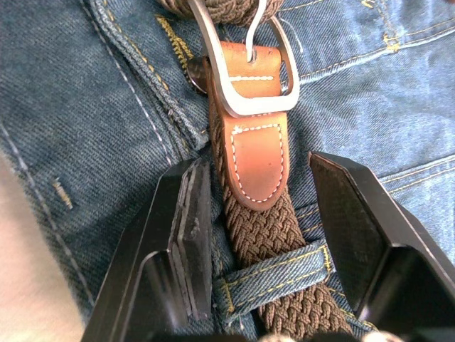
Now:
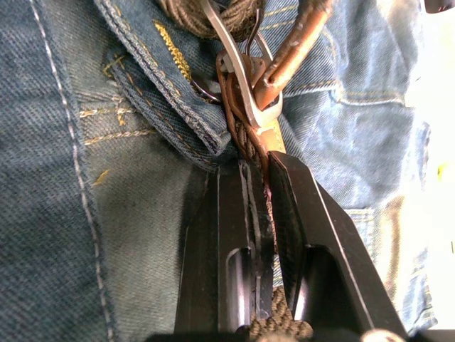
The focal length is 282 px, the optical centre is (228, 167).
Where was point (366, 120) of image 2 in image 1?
[441, 55]
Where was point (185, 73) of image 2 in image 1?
moved
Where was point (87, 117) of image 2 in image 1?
moved
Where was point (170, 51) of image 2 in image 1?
moved
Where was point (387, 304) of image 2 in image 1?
on the gripper
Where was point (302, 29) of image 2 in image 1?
moved
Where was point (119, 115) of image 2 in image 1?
moved
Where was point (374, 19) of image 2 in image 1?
out of view
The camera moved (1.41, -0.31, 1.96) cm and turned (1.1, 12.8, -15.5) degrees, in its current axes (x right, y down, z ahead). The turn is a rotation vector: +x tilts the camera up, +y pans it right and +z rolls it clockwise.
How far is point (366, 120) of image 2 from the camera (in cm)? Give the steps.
In image 1: (441, 55)
Lens distortion: small
With the camera's turn undone = (441, 55) rotated by (-1.1, -12.8, 15.5) degrees = (372, 120)
Shift in x = 372 − 366 = 6 px, too small to triangulate
Depth by eye ≈ 19.3 cm
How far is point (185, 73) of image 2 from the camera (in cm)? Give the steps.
In image 1: it moved, so can't triangulate
Depth by eye ≈ 9.0 cm
